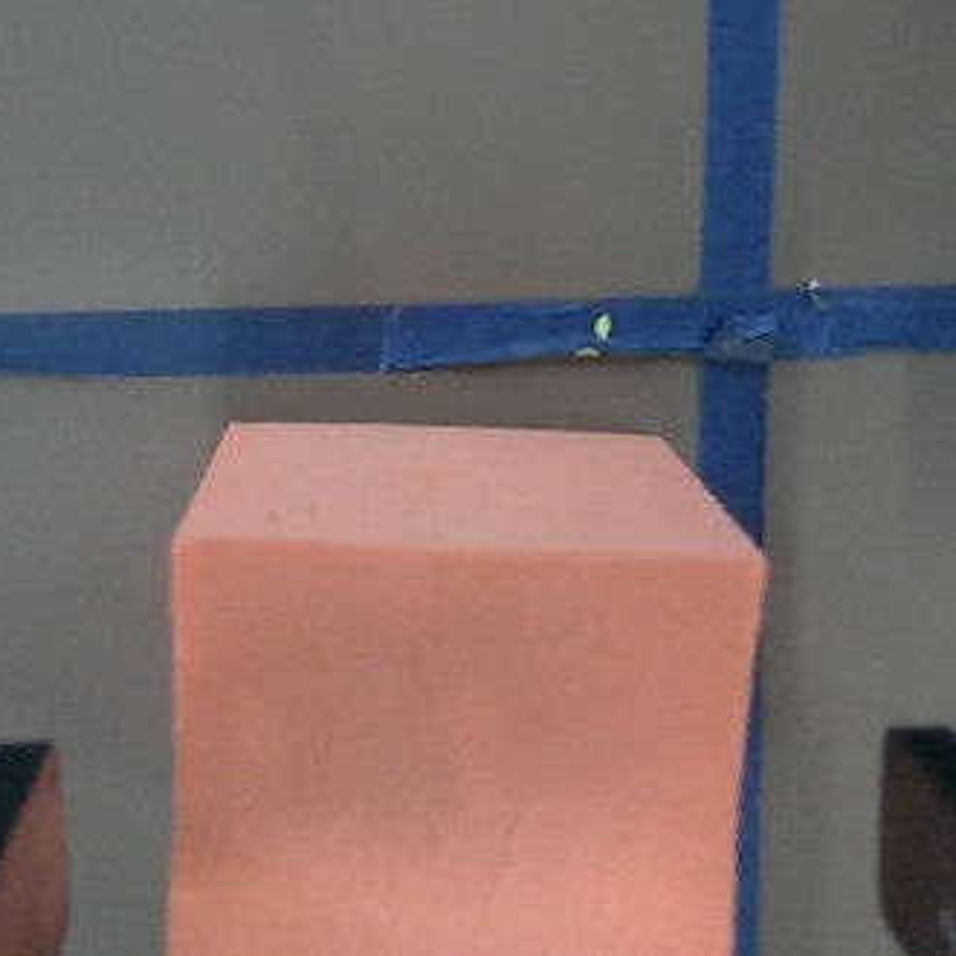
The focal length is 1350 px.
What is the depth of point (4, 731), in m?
0.204
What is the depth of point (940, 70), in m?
0.191
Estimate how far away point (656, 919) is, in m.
0.140
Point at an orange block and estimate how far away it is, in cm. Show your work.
Pixel: (467, 641)
Edges: (178, 697), (746, 706)
Span in the image = √((746 - 178)² + (706 - 697)²) = 568 px
Actual span ≈ 5.9 cm
Depth = focal length × actual span / span in the image = 1350 × 5.9 / 568 = 14.0 cm
